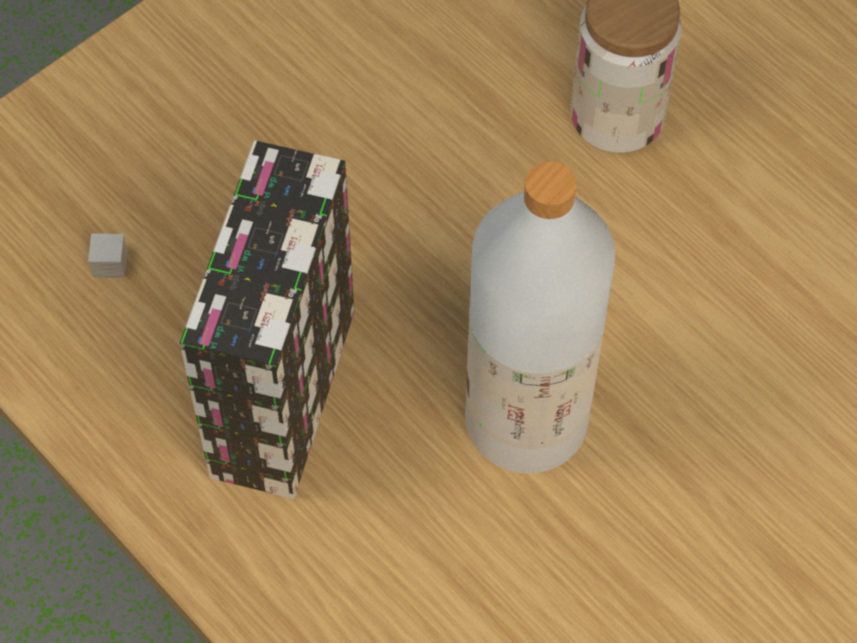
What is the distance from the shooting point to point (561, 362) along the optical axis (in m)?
1.296

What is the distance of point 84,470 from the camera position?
56.73 inches

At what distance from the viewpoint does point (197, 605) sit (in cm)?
139.3

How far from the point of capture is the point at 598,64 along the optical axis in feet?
4.845

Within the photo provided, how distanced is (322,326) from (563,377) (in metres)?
0.175

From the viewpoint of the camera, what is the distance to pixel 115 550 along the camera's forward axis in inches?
92.75

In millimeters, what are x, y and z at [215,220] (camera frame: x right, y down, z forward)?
(-160, -76, 1539)

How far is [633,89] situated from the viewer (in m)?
1.489

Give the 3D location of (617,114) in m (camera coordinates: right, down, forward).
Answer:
(0.140, -0.154, 1.519)

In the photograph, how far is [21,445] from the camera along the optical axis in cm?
241.9

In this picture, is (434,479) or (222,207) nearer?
(434,479)

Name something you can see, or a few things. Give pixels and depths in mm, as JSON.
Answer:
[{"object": "box", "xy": [271, 318], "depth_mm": 1266}, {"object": "jar", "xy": [624, 71], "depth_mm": 1471}]

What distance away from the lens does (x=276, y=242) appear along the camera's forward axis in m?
1.293

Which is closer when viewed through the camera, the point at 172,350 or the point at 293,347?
the point at 293,347

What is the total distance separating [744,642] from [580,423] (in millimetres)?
184

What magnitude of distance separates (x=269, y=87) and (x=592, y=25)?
280 mm

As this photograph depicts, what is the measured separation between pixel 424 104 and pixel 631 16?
0.664 feet

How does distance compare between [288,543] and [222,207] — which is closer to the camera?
[288,543]
